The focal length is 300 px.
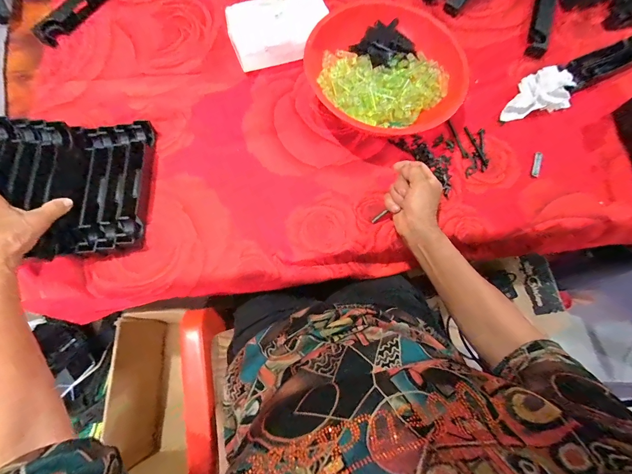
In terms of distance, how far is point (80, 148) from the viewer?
1.417 feet

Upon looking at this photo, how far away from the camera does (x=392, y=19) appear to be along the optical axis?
0.516 m

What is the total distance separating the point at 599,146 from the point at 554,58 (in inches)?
7.35

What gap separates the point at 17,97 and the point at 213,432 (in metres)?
0.612

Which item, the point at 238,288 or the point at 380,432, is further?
the point at 238,288

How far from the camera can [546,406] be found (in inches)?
9.23

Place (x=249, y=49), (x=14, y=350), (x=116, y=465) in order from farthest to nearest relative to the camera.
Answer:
(x=249, y=49)
(x=14, y=350)
(x=116, y=465)

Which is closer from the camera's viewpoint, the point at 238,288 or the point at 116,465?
the point at 116,465

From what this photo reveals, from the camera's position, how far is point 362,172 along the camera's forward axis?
1.607 ft

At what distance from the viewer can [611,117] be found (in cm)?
48.3

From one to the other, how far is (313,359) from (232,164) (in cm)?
31.4

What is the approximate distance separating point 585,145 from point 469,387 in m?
0.587

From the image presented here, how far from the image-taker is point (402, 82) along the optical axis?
1.646ft

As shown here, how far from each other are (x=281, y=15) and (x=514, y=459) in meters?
0.615

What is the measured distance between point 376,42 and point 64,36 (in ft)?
1.791

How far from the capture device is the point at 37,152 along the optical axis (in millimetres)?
402

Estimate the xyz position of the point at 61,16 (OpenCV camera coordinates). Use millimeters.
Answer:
(-451, -390, 529)

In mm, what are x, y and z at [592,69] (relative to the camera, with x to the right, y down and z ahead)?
(643, -390, 693)

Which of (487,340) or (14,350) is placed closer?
(14,350)

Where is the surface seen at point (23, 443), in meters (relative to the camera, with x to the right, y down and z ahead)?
(-0.238, 0.167, 0.242)

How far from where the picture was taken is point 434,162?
0.504m

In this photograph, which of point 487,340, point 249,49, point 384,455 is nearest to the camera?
point 384,455

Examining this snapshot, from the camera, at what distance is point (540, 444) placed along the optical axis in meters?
0.211
